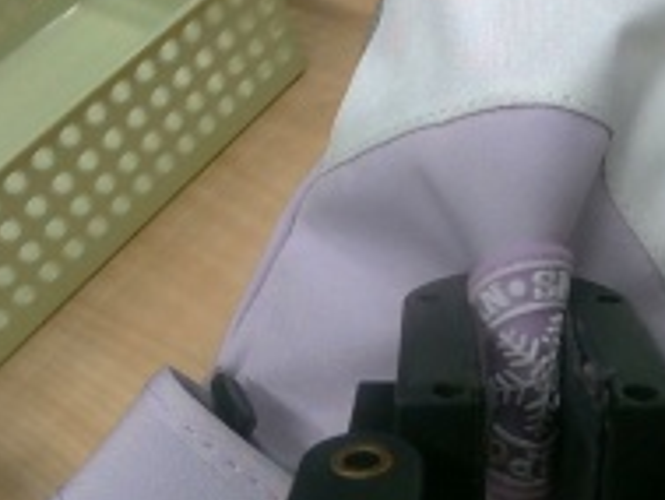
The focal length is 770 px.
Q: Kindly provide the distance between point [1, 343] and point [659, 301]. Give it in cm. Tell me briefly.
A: Point [1, 343] and point [659, 301] sit about 32.2 cm from each other.
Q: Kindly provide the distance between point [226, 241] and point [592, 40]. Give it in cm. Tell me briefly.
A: Point [226, 241] and point [592, 40] sit about 30.1 cm from each other.
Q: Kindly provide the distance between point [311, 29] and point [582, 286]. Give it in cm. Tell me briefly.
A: Point [311, 29] and point [582, 286] sit about 39.0 cm from each other.
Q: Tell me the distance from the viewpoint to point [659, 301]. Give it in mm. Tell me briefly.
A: The distance from the camera to point [659, 301] is 104 mm.
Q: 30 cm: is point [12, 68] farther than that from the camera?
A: yes
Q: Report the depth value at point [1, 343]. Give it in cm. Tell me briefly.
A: Measured from the camera, point [1, 343] is 36.0 cm away.
